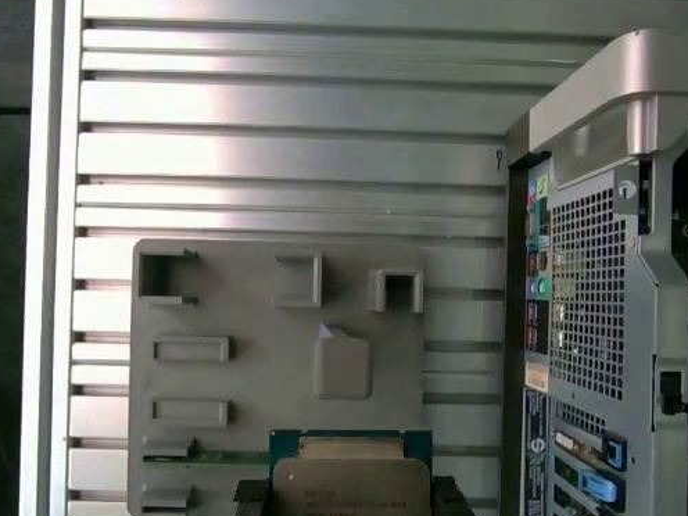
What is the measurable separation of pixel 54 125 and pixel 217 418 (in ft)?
0.837

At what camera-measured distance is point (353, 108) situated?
428mm

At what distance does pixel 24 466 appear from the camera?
39.4cm

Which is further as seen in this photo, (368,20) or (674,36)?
(368,20)

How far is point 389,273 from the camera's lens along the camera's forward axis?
0.378 metres

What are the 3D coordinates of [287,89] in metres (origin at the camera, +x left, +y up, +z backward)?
(0.043, 0.128, -0.426)

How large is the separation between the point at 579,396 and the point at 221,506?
0.854 feet

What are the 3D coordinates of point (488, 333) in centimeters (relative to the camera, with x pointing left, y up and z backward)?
(-11.0, -5.8, -42.4)

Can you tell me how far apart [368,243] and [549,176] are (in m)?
0.135

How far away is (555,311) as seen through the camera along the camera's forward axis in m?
0.362

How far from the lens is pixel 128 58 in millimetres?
420

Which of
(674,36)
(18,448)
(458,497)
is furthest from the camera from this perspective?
(18,448)

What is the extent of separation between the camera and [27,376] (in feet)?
1.305

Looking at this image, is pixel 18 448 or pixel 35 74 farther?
pixel 18 448

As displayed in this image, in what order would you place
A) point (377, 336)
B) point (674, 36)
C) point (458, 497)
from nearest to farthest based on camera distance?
point (458, 497), point (674, 36), point (377, 336)

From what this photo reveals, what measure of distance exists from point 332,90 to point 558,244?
20.1 centimetres

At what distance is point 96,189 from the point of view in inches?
16.20

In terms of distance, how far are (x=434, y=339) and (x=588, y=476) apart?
0.150 m

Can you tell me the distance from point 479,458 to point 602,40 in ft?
1.108

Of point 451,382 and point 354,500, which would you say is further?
point 451,382

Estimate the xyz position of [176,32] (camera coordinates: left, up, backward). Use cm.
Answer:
(12.8, 17.3, -42.3)

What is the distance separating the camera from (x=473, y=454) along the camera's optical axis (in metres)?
0.419

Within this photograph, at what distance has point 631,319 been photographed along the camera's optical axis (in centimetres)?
27.6
